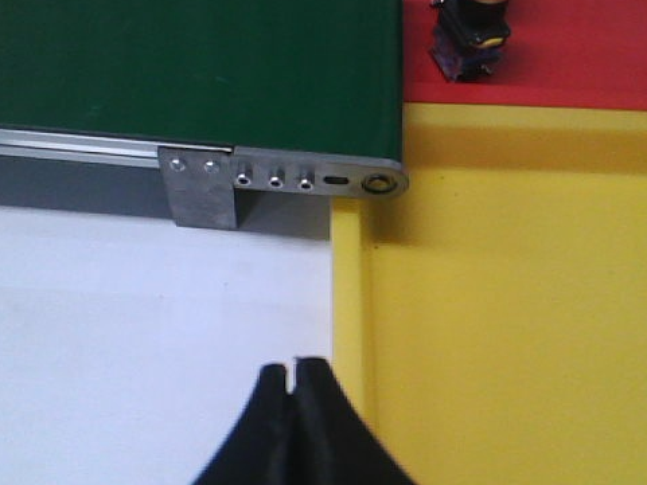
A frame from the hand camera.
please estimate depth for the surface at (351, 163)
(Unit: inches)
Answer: Maybe 11.5 in.
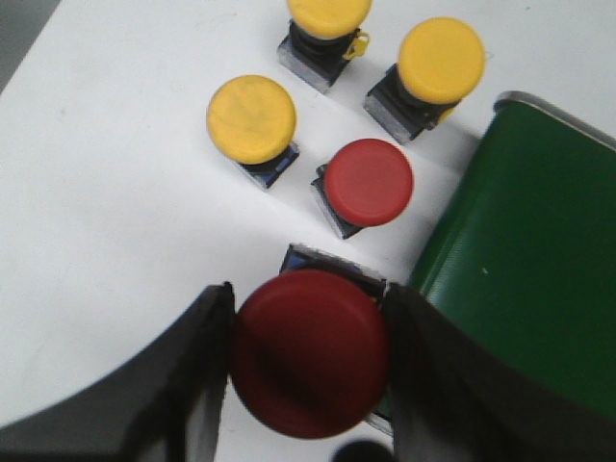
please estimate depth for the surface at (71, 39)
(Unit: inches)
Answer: Maybe 10.7 in.
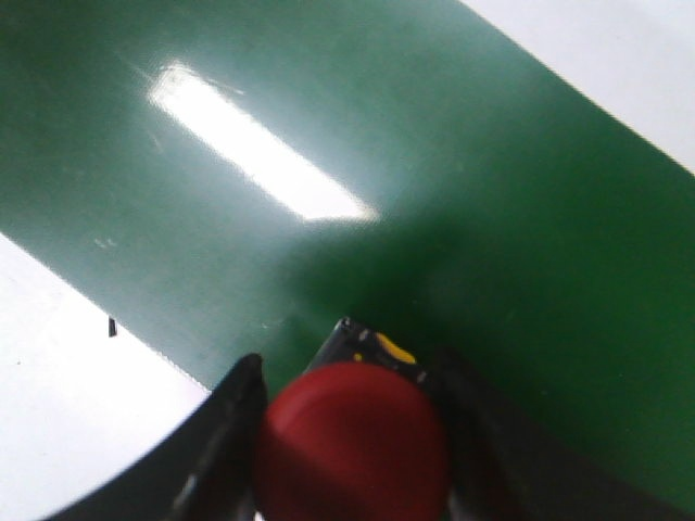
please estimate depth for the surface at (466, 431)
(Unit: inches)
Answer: Maybe 3.5 in.
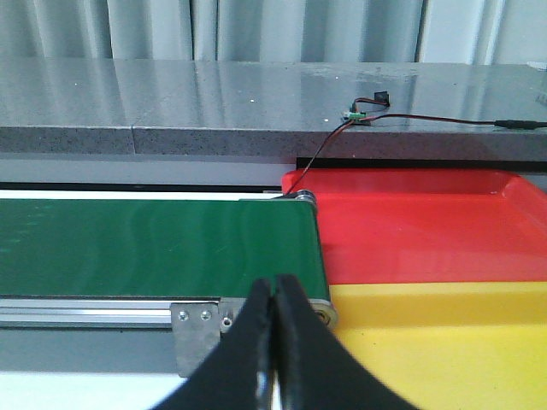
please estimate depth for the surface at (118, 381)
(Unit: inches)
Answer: Maybe 12.4 in.
